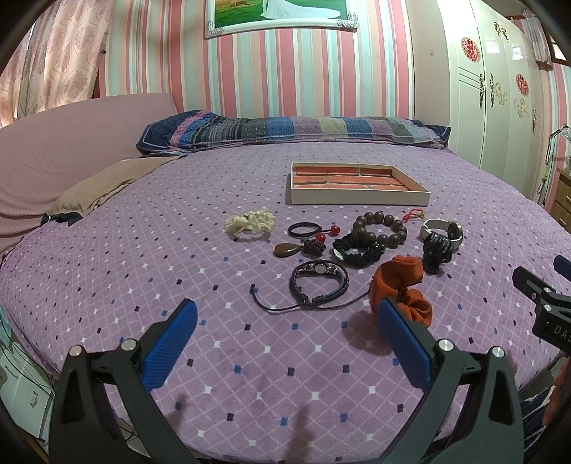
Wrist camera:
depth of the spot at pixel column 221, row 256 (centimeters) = 30.9
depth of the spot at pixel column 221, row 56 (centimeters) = 142.0
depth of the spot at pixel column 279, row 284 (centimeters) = 26.3
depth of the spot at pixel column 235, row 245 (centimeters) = 33.1
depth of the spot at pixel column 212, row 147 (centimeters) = 124.0
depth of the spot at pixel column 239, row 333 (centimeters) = 21.1
